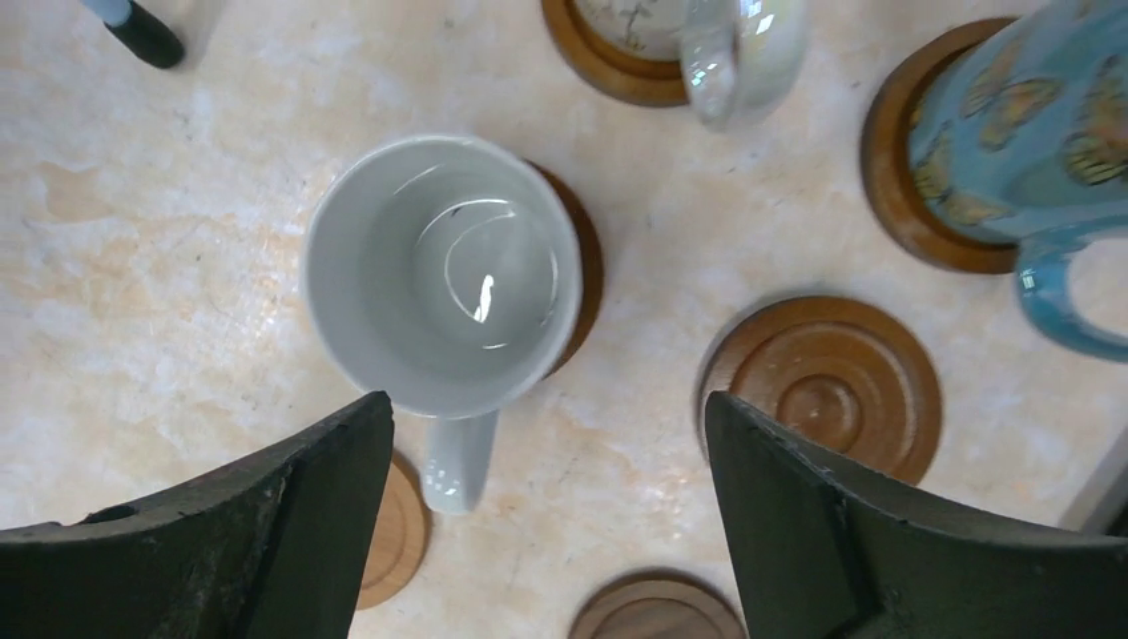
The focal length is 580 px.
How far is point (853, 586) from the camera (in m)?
0.075
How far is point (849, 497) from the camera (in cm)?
8.1
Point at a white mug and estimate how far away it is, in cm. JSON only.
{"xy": [438, 274], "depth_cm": 27.1}
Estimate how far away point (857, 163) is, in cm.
26.1
